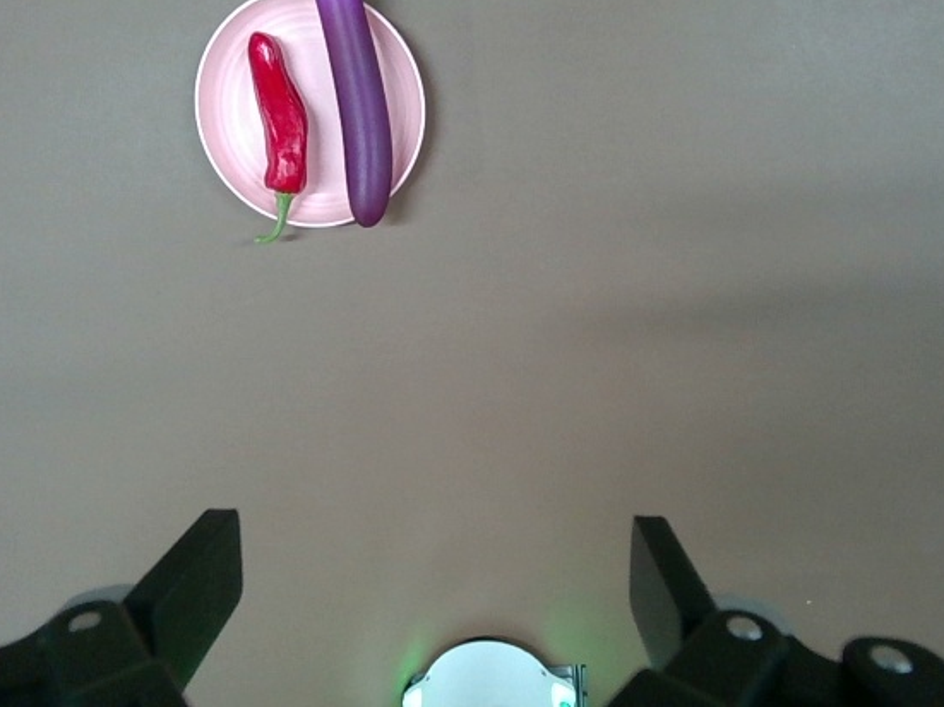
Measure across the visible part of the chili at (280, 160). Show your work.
Real size ≈ 15.8 cm
Edge pixels: (275, 39), (284, 230)
Size in pixels = √((284 - 275)² + (230 - 39)²) = 191 px
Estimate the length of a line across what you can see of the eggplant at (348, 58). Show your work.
Real size ≈ 3.8 cm
Edge pixels: (329, 62), (376, 53)
Size in pixels = √((376 - 329)² + (62 - 53)²) = 48 px
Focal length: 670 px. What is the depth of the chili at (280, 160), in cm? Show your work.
Distance from the camera = focal length × real size / size in pixels = 670 × 15.8 / 191 = 55.4 cm
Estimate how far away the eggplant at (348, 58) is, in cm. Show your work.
Distance from the camera = focal length × real size / size in pixels = 670 × 3.8 / 48 = 53.0 cm
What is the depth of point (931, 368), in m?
0.617
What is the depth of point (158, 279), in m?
0.630
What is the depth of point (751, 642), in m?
0.100
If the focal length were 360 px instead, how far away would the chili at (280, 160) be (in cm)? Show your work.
Distance from the camera = focal length × real size / size in pixels = 360 × 15.8 / 191 = 29.8 cm
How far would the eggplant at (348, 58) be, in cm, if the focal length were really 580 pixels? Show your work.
Distance from the camera = focal length × real size / size in pixels = 580 × 3.8 / 48 = 45.9 cm
